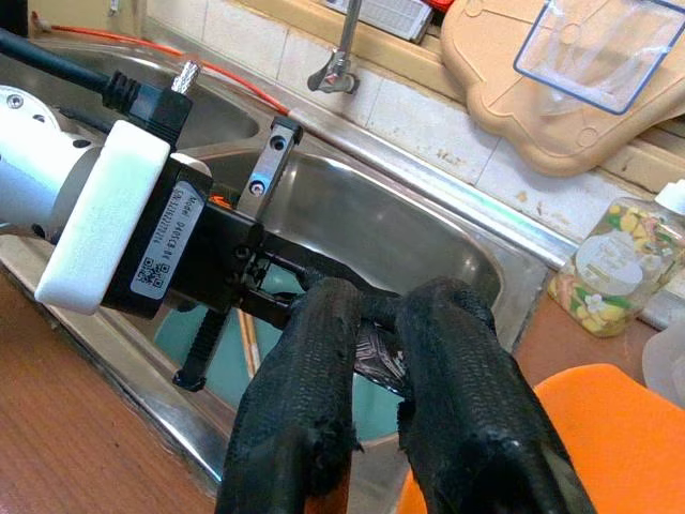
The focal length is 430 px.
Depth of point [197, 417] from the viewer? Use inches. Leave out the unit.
9.0
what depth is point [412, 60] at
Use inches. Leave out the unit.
23.4
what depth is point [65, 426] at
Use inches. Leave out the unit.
8.3
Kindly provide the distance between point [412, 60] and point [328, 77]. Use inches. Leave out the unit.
4.7
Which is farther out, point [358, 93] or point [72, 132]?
point [358, 93]
